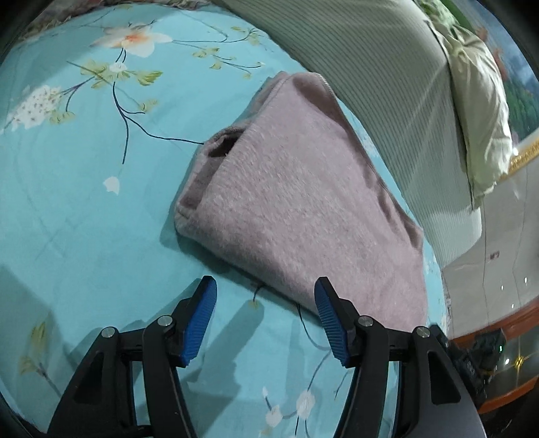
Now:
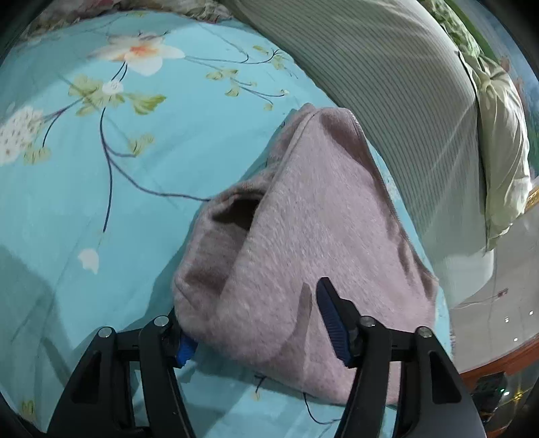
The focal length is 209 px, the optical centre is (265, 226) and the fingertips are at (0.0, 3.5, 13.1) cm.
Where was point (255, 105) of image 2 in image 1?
[235, 76]
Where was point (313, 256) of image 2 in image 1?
[289, 180]
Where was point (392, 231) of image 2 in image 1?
[370, 179]
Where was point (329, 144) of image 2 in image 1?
[303, 102]
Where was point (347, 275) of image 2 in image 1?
[323, 202]
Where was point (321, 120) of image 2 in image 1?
[294, 83]
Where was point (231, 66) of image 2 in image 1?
[213, 45]
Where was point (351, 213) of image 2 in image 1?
[326, 159]
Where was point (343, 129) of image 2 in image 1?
[314, 90]
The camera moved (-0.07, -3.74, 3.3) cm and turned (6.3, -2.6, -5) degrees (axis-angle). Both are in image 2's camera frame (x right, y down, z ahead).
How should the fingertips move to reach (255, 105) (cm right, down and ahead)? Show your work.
In image 1: (235, 76)
Lens distortion: too large to triangulate
Depth: about 19.7 cm
Right of the camera: about -1.1 cm
Down from the camera: about -12.9 cm
Offset = (right, down, depth) - fingertips = (-1.1, -12.9, 19.7) - (0.0, 3.5, 13.1) = (-1.1, -16.4, 6.6) cm
Between the fingers? no
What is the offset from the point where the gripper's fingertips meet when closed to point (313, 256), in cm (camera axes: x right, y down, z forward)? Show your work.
In image 1: (289, 180)
Lens distortion: small
Without the rotation = (289, 180) rotated by (-6.3, 2.6, 5) degrees = (301, 206)
Shift in y = 206 - 256 = -50 px
Pixels from centre = 206 - 226 = -20 px
Depth = (focal length * move down - pixels from centre * move ahead) / shift = (209 * (-3.74) - (-20) * 3.3) / (-50) = (-781.66 - (-66)) / (-50) = -715.66 / (-50) = 14.3 cm
Right of the camera = (x - centre x) * depth / focal length = (313 - 265) * 14.3 / 209 = 3.3 cm
Down from the camera = (y - centre y) * depth / focal length = (256 - 226) * 14.3 / 209 = 2.1 cm
Offset = (right, down, depth) - fingertips = (3.3, 2.1, 14.3) - (0.0, 3.5, 13.1) = (3.3, -1.4, 1.2) cm
Between the fingers? no
